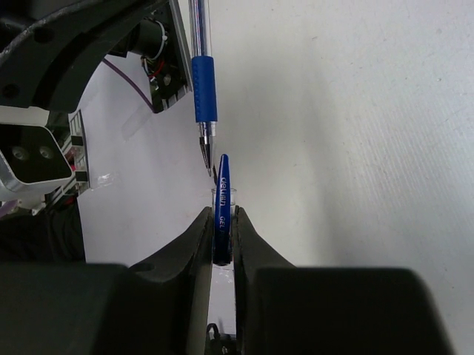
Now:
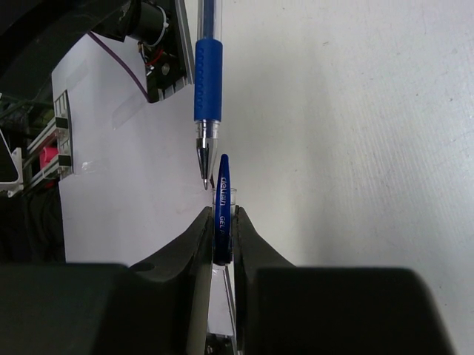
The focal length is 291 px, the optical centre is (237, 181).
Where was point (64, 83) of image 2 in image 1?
hidden
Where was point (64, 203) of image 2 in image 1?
[83, 217]
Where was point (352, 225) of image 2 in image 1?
[354, 214]
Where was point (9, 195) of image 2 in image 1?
[33, 213]
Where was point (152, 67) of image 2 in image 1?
[154, 78]
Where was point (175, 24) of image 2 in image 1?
[173, 36]
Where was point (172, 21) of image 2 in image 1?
[170, 34]
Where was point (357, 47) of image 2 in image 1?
[344, 38]
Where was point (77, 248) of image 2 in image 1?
[97, 260]
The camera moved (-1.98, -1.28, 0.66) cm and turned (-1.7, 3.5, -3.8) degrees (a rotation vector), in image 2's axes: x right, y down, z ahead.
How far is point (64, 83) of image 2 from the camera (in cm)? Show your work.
Match in image 1: hidden, so can't triangulate
Depth by eye: about 82.0 cm
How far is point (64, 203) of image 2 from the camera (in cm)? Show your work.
Match in image 1: (83, 217)
Lens distortion: small
Corrected for the turn = (83, 217) rotated by (1.7, -3.5, 3.8) degrees = (58, 198)
Shift in x = 58 - 64 = -6 px, too small to triangulate
Depth by eye: about 80.9 cm
